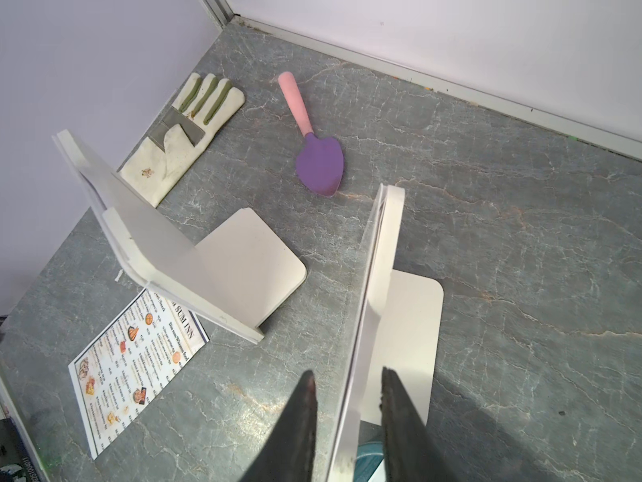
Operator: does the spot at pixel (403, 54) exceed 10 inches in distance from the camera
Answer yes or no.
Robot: yes
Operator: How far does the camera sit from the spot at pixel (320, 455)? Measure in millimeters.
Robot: The depth is 297 millimeters.
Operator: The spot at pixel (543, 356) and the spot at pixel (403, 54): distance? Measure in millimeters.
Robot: ~395 millimeters
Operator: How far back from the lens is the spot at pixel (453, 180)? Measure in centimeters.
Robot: About 32 centimeters from the camera.
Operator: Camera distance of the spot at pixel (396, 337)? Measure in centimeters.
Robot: Maybe 30 centimeters.
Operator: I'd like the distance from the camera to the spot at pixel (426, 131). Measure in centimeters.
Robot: Roughly 35 centimeters.
